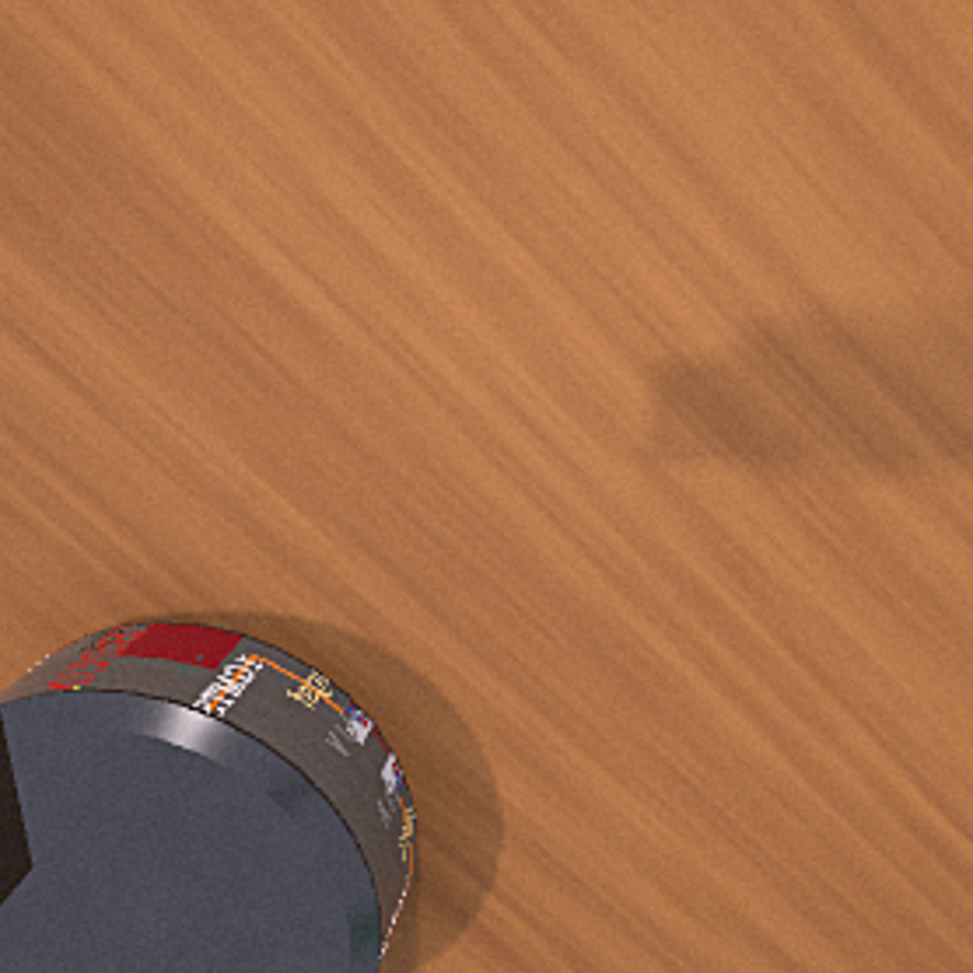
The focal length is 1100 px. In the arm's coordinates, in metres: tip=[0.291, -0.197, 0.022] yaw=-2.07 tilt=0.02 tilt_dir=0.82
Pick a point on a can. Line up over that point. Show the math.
Can: at (187, 869)
Where the gripper would land: (611, 447)
Error right in the picture ≈ -0.068 m
Error up in the picture ≈ -0.063 m
Picture right, in the arm's axes = (cos(yaw), sin(yaw)) = (cos(-2.07), sin(-2.07)) = (-0.479, -0.878)
Picture up, in the arm's axes = (-sin(yaw), cos(yaw)) = (0.878, -0.479)
Move = error right * picture right + error up * picture up = -0.068 * (-0.479, -0.878) + (-0.063) * (0.878, -0.479) = (-0.023, 0.090) m
New position = tip + move = (0.291, -0.197) + (-0.023, 0.090) = (0.268, -0.107) m
Length of the move = sqrt((-0.023)^2 + 0.090^2) = 0.093 m
Lined up to begin with (within 0.02 m)? 0.093 >= 0.02, so no
